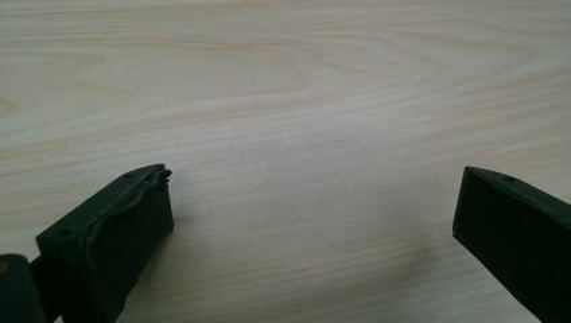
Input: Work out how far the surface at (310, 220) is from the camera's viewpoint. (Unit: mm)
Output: Depth: 103 mm.
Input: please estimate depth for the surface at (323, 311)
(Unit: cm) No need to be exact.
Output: The depth is 9 cm.
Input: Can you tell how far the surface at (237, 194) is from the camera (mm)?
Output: It's roughly 105 mm from the lens.
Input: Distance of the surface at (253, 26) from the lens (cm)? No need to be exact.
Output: That's 14 cm.
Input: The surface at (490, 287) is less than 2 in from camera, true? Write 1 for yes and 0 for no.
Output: 0
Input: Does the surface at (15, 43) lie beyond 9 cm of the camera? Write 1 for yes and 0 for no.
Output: 1
